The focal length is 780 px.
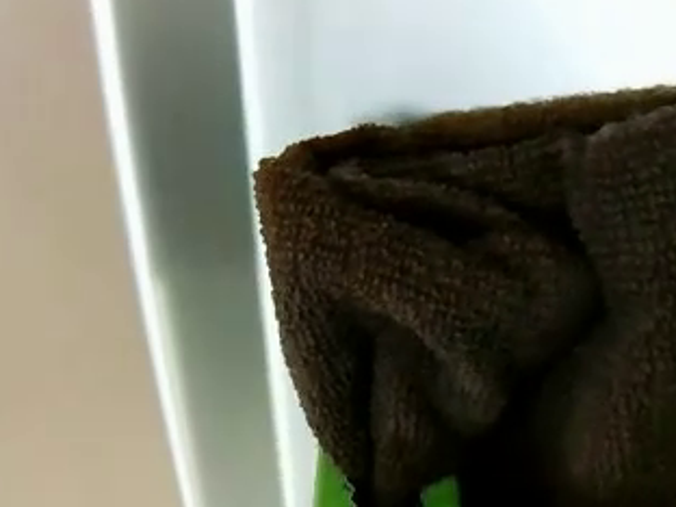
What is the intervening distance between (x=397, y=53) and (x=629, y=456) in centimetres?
8.0

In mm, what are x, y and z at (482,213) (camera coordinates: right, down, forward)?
(21, -6, 114)

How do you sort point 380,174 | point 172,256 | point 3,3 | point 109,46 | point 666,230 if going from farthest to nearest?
point 3,3 > point 172,256 > point 109,46 > point 380,174 > point 666,230

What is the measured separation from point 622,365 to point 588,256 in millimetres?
17

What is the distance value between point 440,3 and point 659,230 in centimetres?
5.5

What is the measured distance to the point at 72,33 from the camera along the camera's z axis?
20.5 centimetres

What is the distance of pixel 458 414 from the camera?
0.387 feet

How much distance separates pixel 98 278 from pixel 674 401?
0.638 feet

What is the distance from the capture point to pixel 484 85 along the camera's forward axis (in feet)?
0.43

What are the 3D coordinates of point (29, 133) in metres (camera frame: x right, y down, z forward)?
(-0.102, -0.039, 0.244)

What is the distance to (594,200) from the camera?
0.11 metres

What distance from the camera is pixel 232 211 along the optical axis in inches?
6.96

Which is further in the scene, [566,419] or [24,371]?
[24,371]

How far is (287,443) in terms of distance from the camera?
0.696ft

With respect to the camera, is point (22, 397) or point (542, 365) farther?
point (22, 397)

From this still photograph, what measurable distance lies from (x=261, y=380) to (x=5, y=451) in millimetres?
293

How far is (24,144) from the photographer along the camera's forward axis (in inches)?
9.77

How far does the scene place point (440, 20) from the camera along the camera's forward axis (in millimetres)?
131

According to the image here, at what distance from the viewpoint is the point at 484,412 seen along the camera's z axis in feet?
0.38

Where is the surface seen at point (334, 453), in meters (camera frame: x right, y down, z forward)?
(-0.001, 0.032, 0.124)

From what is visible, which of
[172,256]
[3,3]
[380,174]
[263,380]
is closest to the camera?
[380,174]

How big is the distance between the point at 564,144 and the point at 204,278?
0.10 metres

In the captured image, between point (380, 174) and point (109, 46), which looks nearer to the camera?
point (380, 174)
